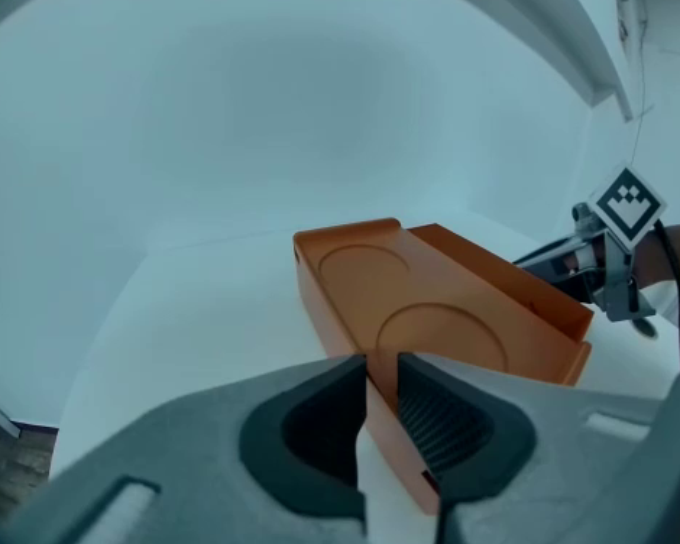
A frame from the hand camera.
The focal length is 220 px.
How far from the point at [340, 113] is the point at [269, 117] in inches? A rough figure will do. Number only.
5

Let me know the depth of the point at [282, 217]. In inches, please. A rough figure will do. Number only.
17

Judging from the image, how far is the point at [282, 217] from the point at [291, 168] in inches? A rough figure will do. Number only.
4

